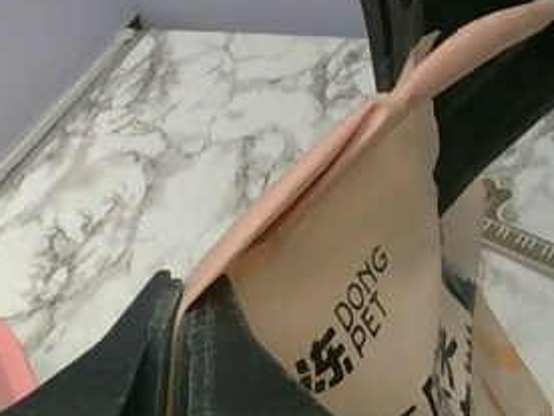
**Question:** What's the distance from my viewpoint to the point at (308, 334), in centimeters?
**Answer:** 17.2 cm

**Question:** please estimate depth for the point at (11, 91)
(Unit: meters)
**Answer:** 0.715 m

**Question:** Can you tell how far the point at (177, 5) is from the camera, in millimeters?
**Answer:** 882 mm

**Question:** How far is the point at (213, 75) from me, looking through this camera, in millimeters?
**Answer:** 763 mm

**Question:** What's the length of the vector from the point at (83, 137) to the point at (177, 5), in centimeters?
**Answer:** 24.6 cm

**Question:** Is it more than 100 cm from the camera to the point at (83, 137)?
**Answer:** No

